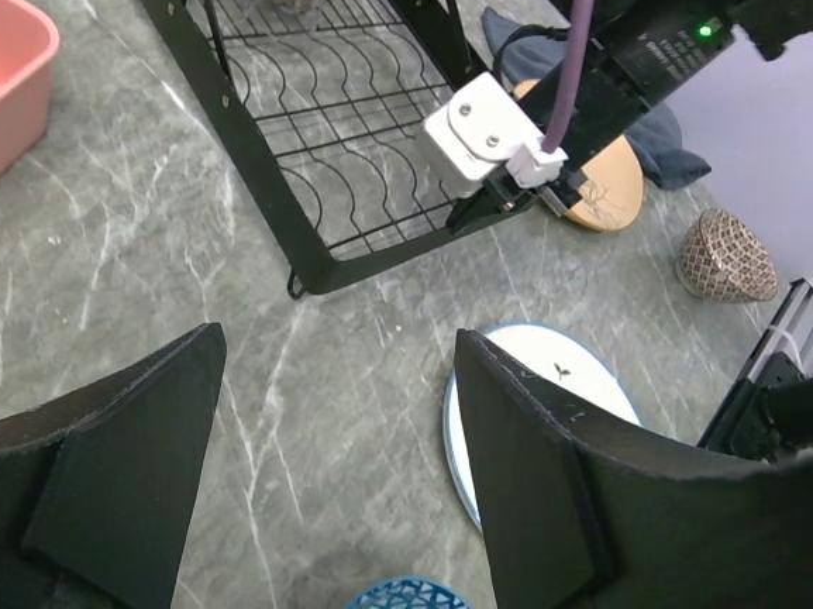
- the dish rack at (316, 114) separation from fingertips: 16.0in
